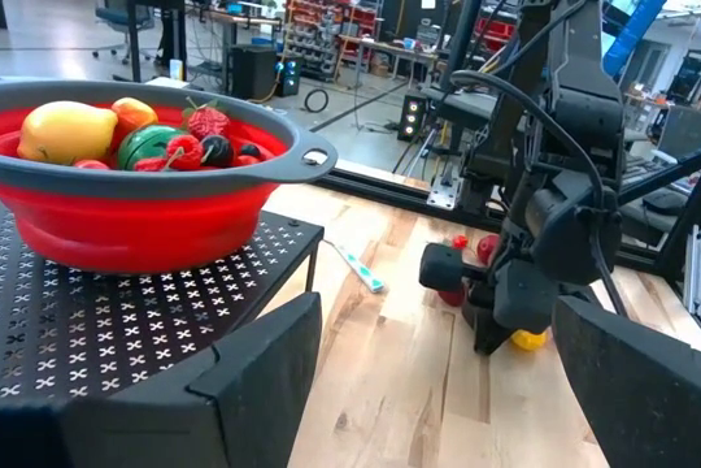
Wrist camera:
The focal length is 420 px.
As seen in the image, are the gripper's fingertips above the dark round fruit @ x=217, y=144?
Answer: No.
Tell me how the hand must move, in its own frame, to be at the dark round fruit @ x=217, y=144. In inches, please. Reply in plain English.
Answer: The gripper should go 5.0 inches left, 0.8 inches up and 6.8 inches forward.
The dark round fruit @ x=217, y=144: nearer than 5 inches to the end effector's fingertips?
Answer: No
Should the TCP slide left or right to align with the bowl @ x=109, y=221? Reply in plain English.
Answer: Hmm, left.
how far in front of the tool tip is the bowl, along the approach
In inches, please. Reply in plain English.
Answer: Roughly 3.5 inches ahead of the tips.
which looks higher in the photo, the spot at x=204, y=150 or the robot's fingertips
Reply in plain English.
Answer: The spot at x=204, y=150 is higher in the photo.
